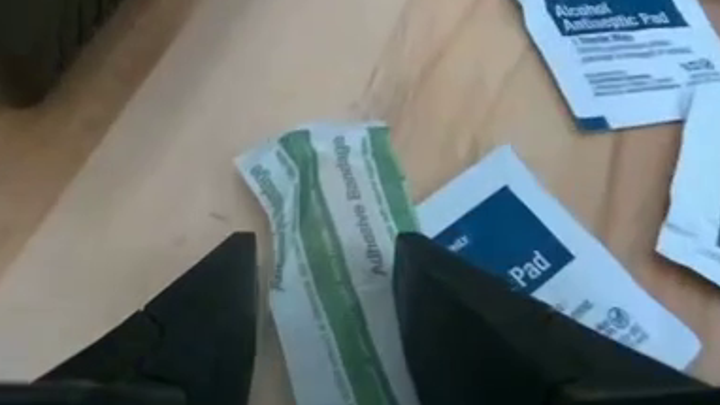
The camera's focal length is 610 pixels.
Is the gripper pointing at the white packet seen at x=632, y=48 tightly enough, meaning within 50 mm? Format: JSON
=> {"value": false}
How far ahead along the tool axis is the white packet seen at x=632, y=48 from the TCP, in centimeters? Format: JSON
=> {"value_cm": 5.0}
